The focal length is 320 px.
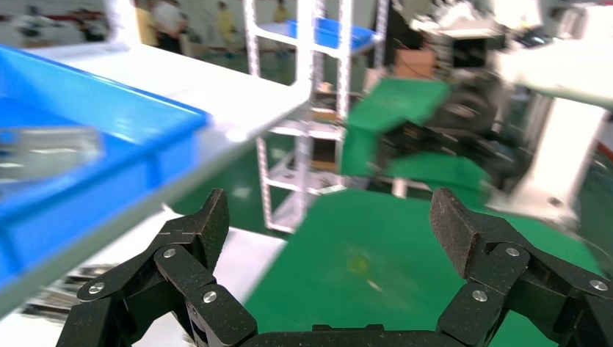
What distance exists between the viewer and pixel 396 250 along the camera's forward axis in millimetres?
677

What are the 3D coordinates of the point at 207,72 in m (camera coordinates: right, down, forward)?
(-0.205, -0.210, 0.661)

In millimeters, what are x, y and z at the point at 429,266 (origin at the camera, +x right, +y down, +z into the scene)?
(246, 187, 637)

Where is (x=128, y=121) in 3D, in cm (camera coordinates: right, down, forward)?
(-22.6, -6.6, 40.3)

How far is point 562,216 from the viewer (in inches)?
71.10

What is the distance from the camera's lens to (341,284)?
596 mm

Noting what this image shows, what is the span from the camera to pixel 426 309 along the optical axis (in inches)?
21.69

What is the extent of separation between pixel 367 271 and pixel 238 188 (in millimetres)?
2233

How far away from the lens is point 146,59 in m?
0.678

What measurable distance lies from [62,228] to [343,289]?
46.1 cm

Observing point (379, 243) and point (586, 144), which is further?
point (586, 144)

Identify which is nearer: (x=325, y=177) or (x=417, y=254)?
(x=417, y=254)

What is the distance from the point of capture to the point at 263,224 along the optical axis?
231.6cm

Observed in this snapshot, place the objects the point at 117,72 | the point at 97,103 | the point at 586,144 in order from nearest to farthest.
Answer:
the point at 97,103 < the point at 117,72 < the point at 586,144

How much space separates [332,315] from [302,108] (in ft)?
1.221

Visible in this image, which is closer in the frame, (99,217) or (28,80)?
(99,217)

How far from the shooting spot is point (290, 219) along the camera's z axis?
226.5 centimetres

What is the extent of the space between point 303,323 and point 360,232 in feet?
0.869

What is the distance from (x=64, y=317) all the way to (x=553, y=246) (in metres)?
1.053

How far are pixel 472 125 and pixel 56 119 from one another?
538 millimetres

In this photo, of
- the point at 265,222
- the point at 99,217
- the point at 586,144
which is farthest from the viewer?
the point at 265,222

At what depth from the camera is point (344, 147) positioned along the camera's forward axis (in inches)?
54.76

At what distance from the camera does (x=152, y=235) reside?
0.933 m
